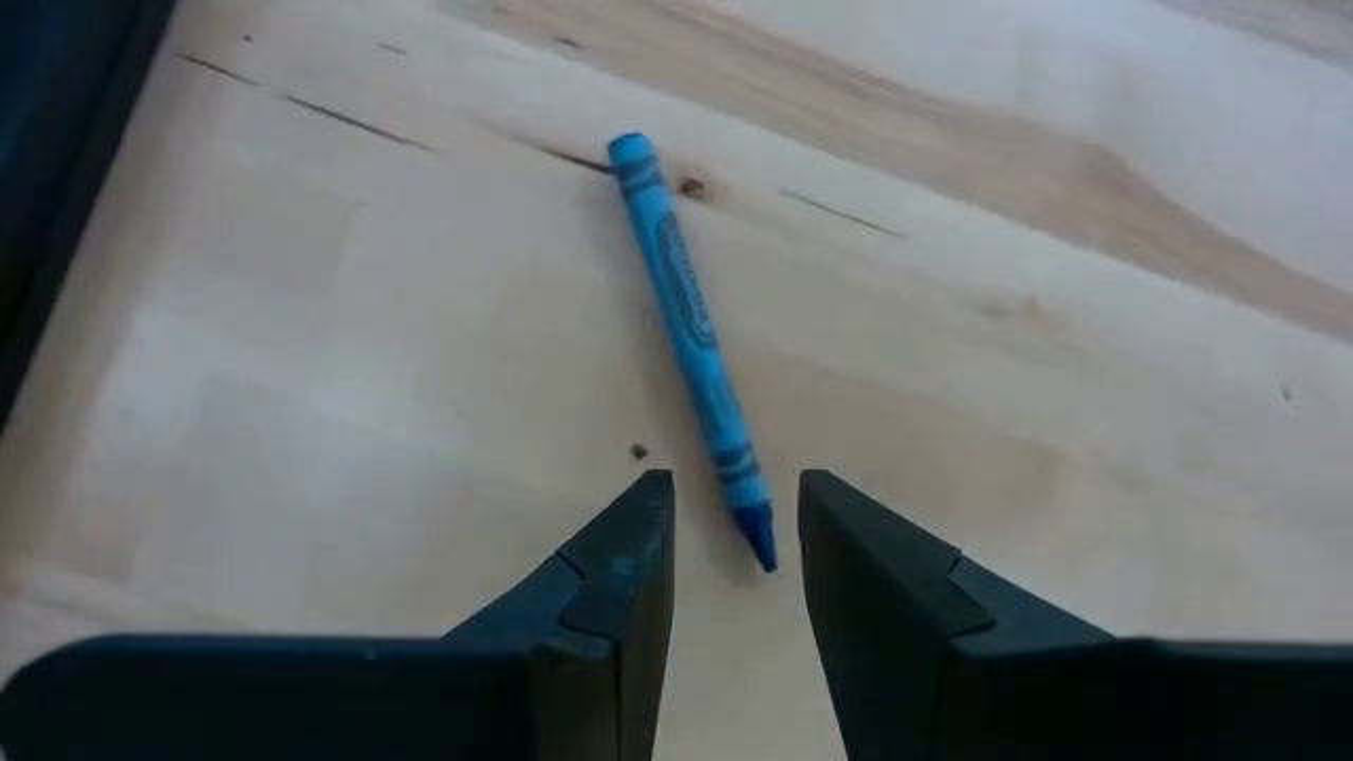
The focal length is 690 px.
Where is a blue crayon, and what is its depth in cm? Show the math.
Position in the image: (637, 170)
Edge pixels: (625, 135), (770, 570)
Size in the image = sqrt((770 - 625)**2 + (570 - 135)**2) = 459 px
Actual size ~ 9.2 cm
Distance from the camera = focal length * actual size / size in the image = 690 * 9.2 / 459 = 13.8 cm
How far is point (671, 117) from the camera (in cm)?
14.3
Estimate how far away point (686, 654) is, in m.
0.139
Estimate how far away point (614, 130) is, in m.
0.143
